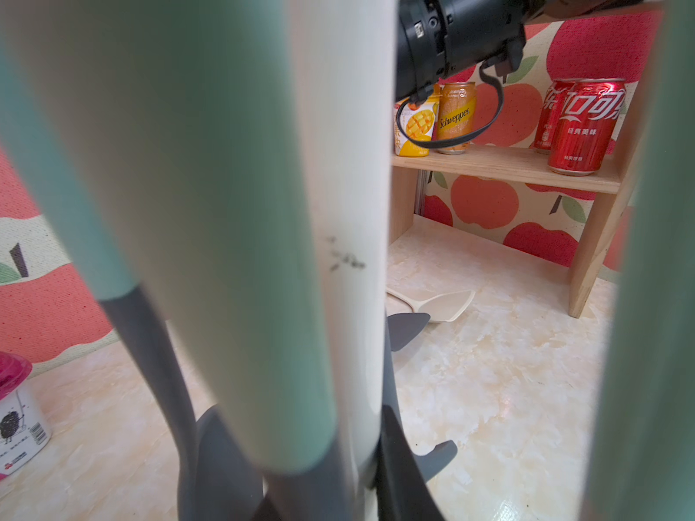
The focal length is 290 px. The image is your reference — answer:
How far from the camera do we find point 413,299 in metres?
0.533

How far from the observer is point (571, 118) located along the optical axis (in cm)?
39.4

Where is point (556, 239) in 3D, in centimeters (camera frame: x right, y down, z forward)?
(48.4, -4.6, 67.2)

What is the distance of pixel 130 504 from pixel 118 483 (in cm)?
3.0

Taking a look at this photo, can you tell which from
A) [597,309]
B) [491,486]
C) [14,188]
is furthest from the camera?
[597,309]

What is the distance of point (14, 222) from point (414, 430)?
557 millimetres

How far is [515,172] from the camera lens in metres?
0.450

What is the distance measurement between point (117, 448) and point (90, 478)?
0.029 meters

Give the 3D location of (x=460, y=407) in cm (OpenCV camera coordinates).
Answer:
(13.9, 16.9, 36.0)

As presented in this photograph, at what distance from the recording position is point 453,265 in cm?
63.2

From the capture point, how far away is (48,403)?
1.246 feet

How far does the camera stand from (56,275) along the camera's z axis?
416 mm

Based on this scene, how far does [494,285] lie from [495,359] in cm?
18.7

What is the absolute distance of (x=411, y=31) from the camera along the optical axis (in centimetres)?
16.4

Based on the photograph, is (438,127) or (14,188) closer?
(14,188)

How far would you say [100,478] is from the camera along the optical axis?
30.7 centimetres

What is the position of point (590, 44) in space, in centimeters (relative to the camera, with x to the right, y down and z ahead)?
(44.6, -37.2, 52.7)

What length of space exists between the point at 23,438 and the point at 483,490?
48.2cm

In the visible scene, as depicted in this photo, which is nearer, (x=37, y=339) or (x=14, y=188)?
(x=14, y=188)

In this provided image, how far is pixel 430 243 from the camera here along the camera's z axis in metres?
0.720

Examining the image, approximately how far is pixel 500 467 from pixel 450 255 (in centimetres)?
43.0

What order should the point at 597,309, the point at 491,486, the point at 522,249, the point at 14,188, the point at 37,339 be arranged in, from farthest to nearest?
the point at 522,249 → the point at 597,309 → the point at 37,339 → the point at 14,188 → the point at 491,486

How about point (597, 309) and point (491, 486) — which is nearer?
point (491, 486)
